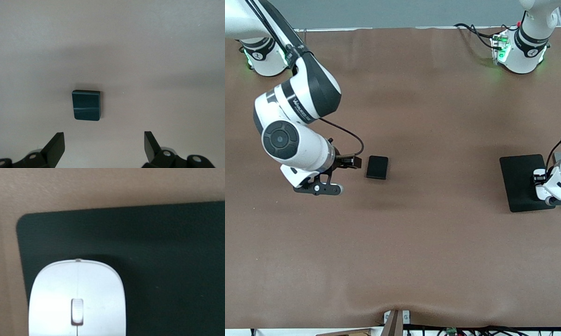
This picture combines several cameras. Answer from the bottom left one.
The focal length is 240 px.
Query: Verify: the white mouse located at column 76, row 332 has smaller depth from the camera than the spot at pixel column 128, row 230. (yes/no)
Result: yes
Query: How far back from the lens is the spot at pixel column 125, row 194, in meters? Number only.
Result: 0.162
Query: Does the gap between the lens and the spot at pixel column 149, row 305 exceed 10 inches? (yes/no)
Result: no
